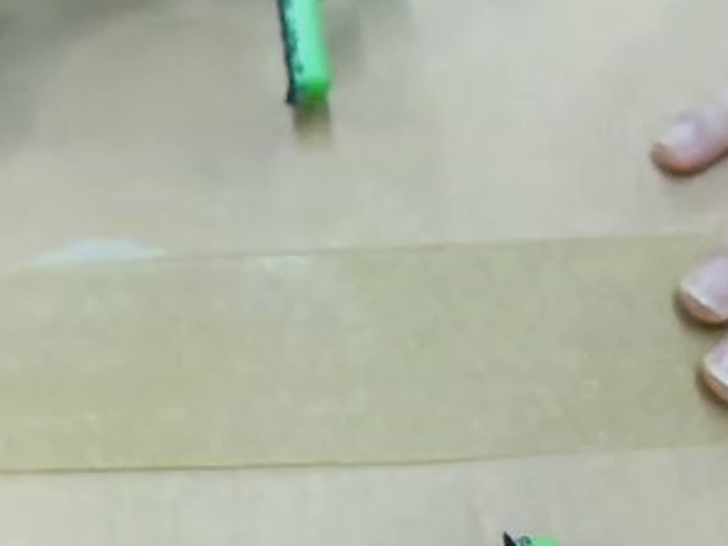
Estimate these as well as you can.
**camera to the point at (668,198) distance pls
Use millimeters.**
around 199 millimetres

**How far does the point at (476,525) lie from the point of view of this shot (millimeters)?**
around 154 millimetres

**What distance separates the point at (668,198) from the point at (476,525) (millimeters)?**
around 92 millimetres

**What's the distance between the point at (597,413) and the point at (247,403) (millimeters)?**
around 68 millimetres

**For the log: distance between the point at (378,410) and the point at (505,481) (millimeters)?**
around 27 millimetres

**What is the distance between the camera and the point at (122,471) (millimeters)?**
around 156 millimetres

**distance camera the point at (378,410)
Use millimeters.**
around 166 millimetres

